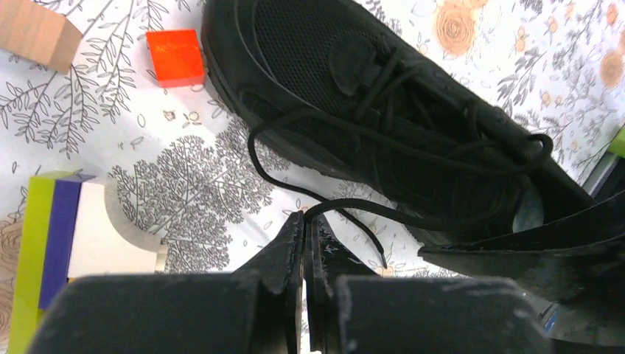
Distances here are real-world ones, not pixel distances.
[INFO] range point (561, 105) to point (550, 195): 8.6 inches
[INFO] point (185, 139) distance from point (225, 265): 3.4 inches
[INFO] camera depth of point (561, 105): 12.5 inches
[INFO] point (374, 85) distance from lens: 6.1 inches
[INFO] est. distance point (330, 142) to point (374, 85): 1.4 inches
